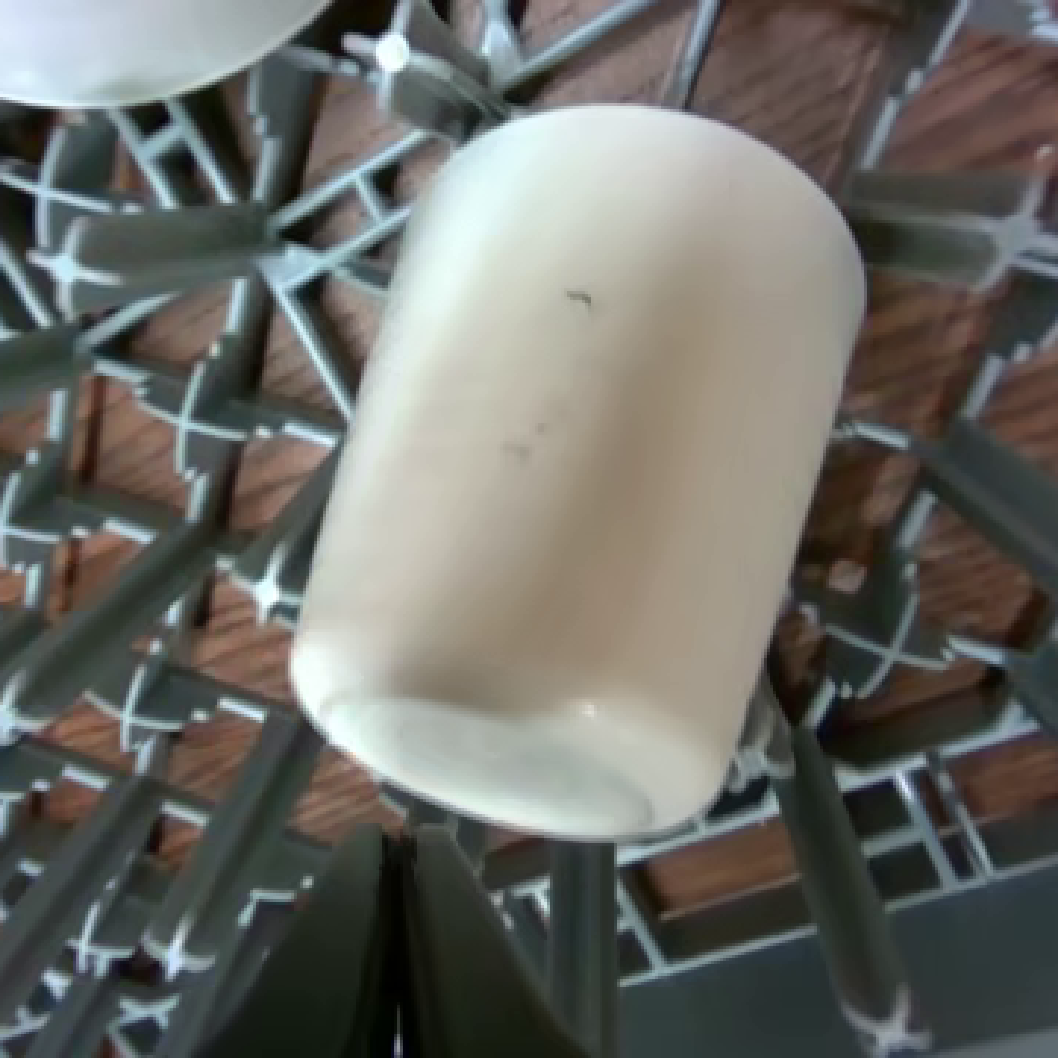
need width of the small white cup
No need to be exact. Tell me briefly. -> Looks like 6 cm.
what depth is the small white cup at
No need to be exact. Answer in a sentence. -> It's roughly 11 cm from the lens.
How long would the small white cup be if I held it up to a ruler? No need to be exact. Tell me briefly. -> About 10 cm.
